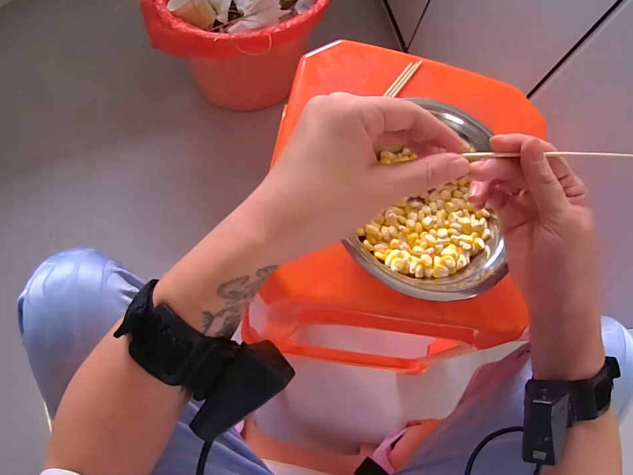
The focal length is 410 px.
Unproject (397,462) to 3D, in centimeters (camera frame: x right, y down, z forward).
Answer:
(12.5, 35.5, 56.8)

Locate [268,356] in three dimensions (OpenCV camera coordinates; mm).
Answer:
(-27, 66, 221)

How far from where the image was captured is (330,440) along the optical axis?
71.7cm

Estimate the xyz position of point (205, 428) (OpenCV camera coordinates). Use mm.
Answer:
(-70, 113, 221)

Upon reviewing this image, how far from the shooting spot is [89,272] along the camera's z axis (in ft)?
0.848

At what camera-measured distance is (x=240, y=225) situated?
0.675 ft

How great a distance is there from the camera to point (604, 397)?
0.786 feet

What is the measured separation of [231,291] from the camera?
20.7 centimetres

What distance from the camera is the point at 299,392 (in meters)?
0.764

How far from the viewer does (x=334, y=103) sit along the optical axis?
20.3cm

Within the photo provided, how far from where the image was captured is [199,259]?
20.7cm

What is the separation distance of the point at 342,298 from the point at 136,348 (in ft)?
0.604

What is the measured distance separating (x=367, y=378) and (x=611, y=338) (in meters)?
0.540

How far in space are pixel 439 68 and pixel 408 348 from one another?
23.06 inches

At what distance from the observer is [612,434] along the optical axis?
0.237 meters
